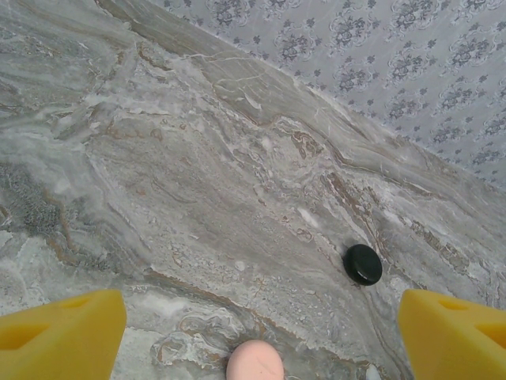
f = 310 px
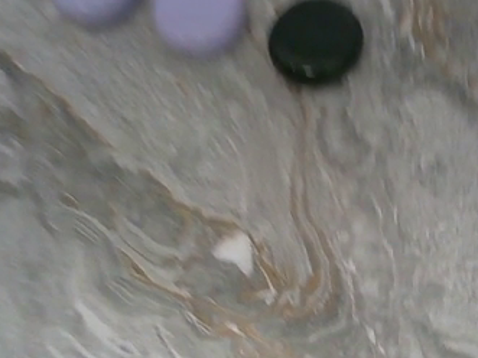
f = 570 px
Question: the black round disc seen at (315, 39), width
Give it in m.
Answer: 0.048 m

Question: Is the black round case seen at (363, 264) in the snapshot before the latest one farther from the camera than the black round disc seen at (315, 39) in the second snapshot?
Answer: yes

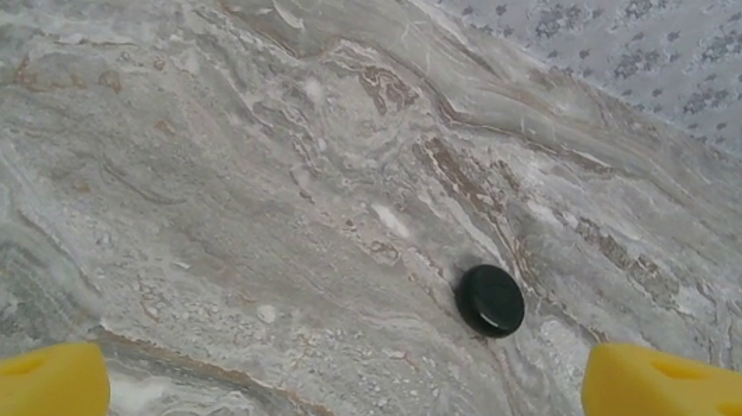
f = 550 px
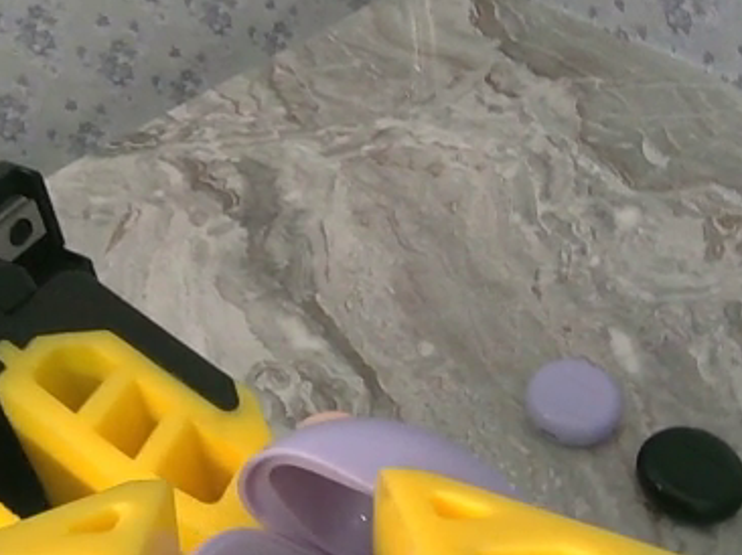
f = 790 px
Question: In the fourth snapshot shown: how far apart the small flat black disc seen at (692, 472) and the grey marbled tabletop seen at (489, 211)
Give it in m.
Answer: 0.226 m

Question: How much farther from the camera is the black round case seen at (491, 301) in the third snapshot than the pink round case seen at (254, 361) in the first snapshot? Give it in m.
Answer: 0.104 m

